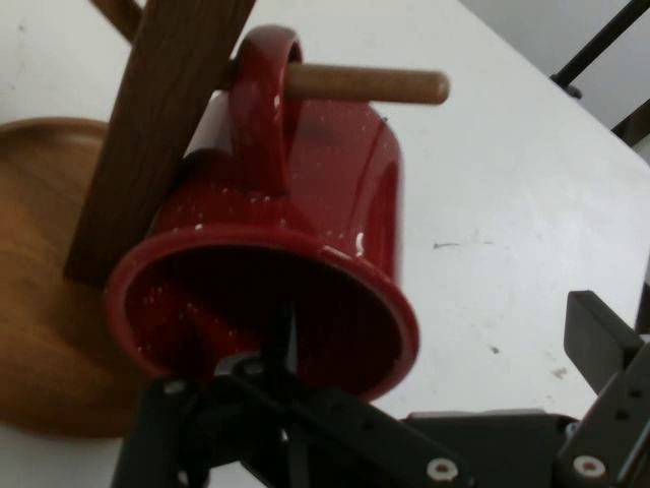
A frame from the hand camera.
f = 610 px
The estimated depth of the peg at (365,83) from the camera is 16.4 cm.
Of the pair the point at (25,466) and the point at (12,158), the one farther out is the point at (12,158).
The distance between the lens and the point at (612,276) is 45.3 cm.
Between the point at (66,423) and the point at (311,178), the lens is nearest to the point at (311,178).
